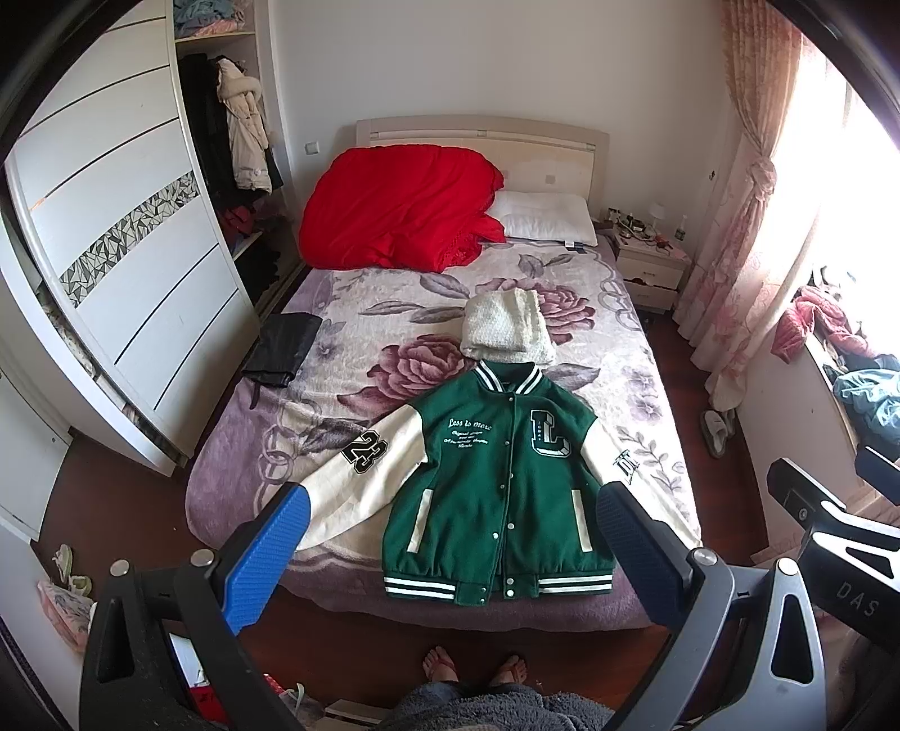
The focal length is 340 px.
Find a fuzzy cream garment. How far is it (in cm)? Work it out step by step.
Position in the image: (504, 328)
Edge pixels: (463, 322), (546, 327)
Size in pixels = √((546 − 463)² + (327 − 322)²) = 83 px
Real size ≈ 25.2 cm
Distance = focal length × real size / size in pixels = 340 × 25.2 / 83 = 103.2 cm
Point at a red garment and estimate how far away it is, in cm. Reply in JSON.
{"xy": [395, 206], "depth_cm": 129.0}
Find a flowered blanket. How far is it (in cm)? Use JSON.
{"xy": [388, 336], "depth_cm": 109.5}
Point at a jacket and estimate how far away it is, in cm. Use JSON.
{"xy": [492, 468], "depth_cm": 77.8}
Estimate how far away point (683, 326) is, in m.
1.694
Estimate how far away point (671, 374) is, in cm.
156.8
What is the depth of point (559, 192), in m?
1.624
